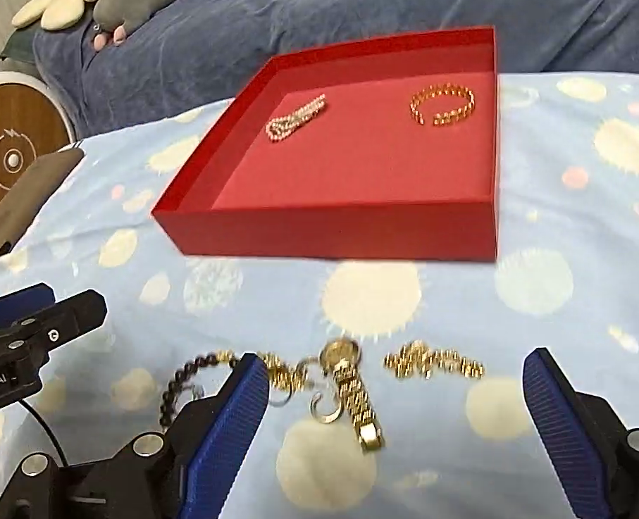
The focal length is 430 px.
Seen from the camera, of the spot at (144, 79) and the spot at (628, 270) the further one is the spot at (144, 79).
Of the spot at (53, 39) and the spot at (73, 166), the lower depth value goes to the spot at (73, 166).
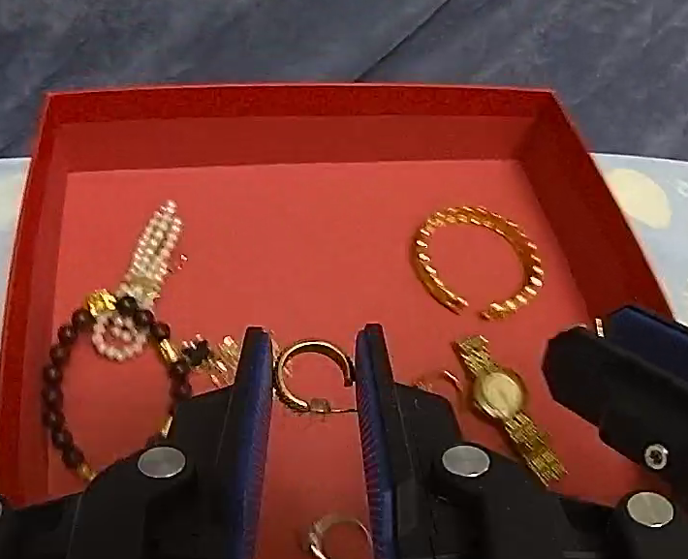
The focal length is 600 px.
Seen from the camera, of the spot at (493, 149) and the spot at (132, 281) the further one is the spot at (493, 149).
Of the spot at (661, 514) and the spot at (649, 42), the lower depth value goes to the spot at (661, 514).
